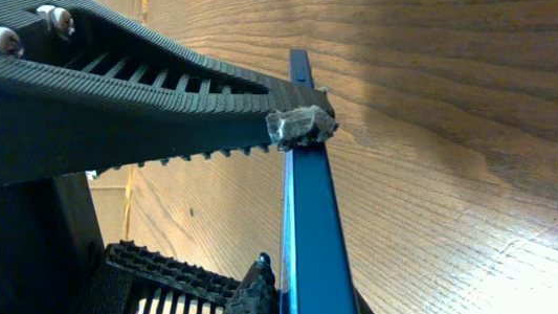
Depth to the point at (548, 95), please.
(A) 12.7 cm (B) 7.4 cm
A
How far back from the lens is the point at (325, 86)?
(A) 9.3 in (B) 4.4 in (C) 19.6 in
A
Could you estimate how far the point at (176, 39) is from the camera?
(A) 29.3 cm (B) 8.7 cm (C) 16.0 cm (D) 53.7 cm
D
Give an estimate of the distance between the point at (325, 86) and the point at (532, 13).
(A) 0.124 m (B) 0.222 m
A
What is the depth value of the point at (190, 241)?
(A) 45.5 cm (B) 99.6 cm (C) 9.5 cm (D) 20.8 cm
A
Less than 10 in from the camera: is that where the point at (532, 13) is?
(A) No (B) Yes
B
